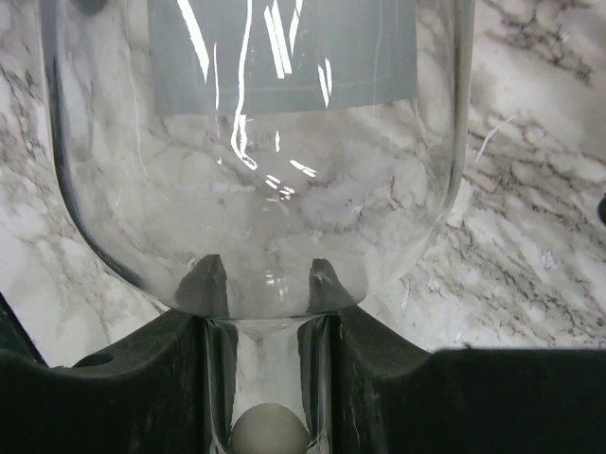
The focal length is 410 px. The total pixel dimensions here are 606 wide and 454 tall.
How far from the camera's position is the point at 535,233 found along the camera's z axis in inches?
9.76

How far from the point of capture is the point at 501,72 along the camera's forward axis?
10.60 inches

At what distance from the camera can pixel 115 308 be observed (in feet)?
0.838

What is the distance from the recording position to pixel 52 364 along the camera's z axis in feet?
0.822

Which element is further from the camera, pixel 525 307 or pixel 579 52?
pixel 579 52

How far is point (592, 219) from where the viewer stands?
0.811 ft

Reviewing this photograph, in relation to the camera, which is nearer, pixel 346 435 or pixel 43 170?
pixel 346 435

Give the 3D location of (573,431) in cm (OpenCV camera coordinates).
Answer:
(2.0, 1.5, 3.1)

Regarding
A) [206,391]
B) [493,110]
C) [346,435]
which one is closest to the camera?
[346,435]

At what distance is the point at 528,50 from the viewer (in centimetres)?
27.1

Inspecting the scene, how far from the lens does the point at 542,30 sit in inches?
10.76

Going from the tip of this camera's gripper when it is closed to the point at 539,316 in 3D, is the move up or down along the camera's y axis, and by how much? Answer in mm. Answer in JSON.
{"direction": "down", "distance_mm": 31}

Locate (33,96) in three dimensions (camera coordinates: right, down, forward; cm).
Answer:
(-19.6, -9.5, 29.0)

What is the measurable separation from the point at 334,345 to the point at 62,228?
0.798 feet

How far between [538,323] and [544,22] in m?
0.195

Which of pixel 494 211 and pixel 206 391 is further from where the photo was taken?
pixel 494 211

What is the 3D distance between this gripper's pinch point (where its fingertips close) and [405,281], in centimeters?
12.2

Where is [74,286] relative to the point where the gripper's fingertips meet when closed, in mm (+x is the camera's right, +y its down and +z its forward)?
(-138, 19, 111)

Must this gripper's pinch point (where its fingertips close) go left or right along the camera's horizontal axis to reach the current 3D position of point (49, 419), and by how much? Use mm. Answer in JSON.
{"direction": "left", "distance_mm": 16}

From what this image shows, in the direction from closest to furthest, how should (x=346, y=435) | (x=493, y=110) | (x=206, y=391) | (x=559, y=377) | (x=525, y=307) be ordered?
(x=559, y=377), (x=346, y=435), (x=206, y=391), (x=525, y=307), (x=493, y=110)

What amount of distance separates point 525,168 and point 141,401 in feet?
0.856

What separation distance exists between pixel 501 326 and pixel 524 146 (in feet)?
0.367

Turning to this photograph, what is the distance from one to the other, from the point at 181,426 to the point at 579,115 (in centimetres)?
28.7

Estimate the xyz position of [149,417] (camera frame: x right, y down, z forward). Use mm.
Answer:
(-24, 30, 63)

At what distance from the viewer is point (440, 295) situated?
0.801ft

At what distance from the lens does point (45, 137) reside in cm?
28.3

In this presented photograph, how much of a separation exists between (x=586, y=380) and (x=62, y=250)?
11.61 inches
